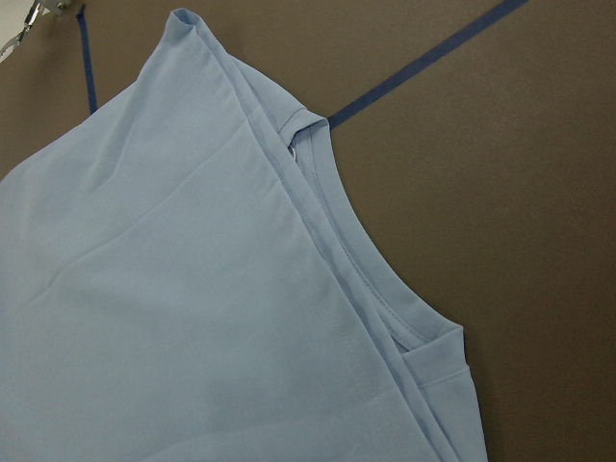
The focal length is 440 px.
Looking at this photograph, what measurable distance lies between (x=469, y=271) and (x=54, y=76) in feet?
1.662

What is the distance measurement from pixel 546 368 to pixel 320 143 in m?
0.186

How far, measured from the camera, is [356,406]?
23.3 centimetres

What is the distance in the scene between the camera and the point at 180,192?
13.69 inches

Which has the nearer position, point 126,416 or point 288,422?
point 288,422

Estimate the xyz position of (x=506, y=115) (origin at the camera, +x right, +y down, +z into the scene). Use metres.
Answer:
(0.110, -0.063, 0.248)

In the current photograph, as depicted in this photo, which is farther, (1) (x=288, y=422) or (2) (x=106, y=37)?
(2) (x=106, y=37)

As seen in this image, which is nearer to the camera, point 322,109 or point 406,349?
point 406,349

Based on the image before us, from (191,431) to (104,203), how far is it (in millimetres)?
214

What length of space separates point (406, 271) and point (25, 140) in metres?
0.462

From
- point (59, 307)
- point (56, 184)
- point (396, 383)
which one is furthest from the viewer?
point (56, 184)

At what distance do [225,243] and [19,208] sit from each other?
276 millimetres

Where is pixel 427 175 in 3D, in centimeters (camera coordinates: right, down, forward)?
(6.9, -3.1, 25.9)

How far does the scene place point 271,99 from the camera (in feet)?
1.094

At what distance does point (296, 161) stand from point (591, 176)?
172mm

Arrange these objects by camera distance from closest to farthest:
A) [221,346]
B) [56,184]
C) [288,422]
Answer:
[288,422], [221,346], [56,184]

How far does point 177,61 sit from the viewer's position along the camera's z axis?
1.339ft

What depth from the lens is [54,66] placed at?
0.518 metres

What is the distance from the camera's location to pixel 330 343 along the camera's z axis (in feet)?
0.821

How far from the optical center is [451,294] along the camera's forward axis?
0.232 m

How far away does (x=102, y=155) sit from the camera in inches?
16.19

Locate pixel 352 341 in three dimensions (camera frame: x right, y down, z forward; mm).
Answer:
(24, 61, 244)

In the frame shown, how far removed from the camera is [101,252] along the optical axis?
14.50 inches
